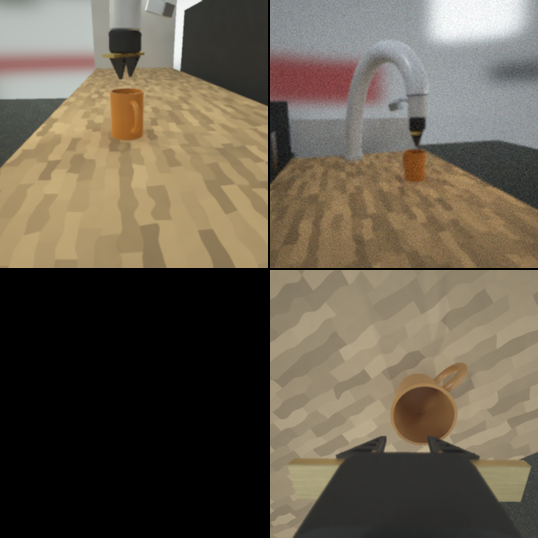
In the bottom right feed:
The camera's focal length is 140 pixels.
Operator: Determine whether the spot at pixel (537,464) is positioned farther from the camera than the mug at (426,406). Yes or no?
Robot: Yes.
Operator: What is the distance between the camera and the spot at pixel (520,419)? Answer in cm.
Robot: 23.7cm.
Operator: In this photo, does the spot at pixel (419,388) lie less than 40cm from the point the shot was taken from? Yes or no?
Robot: Yes.
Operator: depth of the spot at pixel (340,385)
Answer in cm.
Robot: 22.7cm.
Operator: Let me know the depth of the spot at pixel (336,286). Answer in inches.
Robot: 7.4in.
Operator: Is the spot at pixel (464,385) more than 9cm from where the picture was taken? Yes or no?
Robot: Yes.
